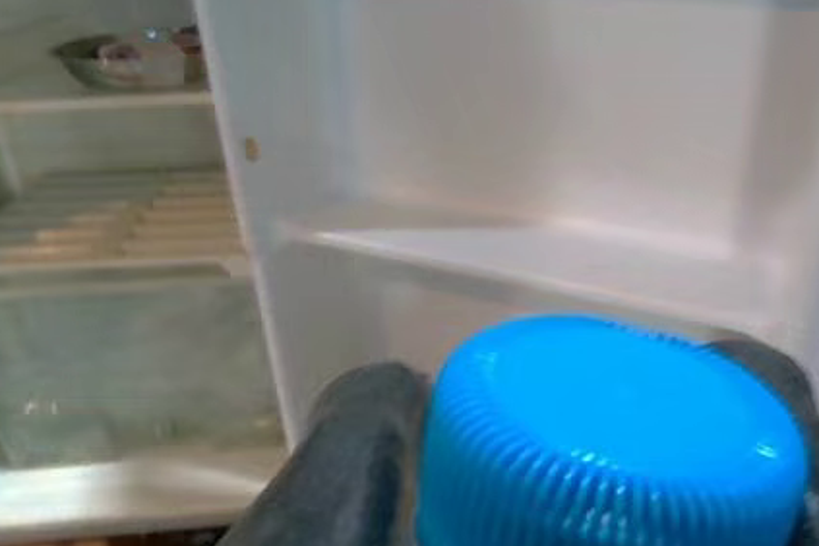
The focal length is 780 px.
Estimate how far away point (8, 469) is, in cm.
86.5
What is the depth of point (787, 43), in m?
0.371
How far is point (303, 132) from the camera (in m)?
0.495
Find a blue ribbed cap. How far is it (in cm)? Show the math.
Pixel: (616, 473)
Opposite edges: (425, 451), (786, 539)
Size in the image = √((786 - 425)² + (539 - 451)²) = 372 px
Physical size ≈ 3.0 cm
Distance from the camera = focal length · physical size / size in the image = 780 · 3.0 / 372 = 6.3 cm
